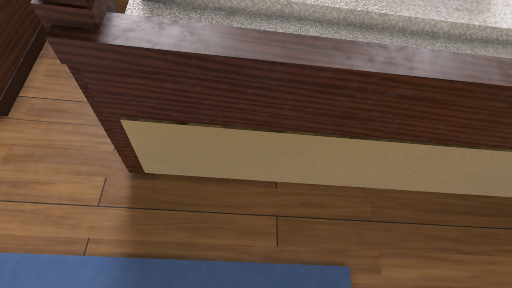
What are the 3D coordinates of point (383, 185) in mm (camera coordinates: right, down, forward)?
(566, 184, 1350)

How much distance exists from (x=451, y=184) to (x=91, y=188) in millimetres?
1555

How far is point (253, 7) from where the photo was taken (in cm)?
77.9

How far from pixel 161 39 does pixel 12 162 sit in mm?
1095

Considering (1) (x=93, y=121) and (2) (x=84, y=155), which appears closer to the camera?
(2) (x=84, y=155)

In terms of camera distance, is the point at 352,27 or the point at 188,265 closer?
the point at 352,27

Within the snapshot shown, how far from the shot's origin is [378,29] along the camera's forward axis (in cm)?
82.9

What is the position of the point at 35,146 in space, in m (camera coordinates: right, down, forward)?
(-0.987, 0.011, 1.362)

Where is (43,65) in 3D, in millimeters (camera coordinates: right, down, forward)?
(-1105, -408, 1582)

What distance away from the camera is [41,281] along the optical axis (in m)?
1.094

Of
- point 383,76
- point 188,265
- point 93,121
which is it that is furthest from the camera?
point 93,121

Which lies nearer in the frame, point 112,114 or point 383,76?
point 383,76

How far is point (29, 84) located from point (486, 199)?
7.699 feet

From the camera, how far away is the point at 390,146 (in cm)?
104.6

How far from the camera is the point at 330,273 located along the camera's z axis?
1.229m

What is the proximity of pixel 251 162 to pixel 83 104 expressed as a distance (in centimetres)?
93.1

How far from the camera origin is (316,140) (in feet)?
3.348

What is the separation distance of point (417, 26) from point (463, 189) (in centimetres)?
91.0

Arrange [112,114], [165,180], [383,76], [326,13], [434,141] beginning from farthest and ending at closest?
[165,180], [434,141], [112,114], [326,13], [383,76]

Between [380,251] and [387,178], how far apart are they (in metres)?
0.324

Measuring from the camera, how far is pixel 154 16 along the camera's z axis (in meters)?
0.747

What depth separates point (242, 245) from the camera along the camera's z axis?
126.2cm

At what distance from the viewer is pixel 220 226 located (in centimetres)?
128.9
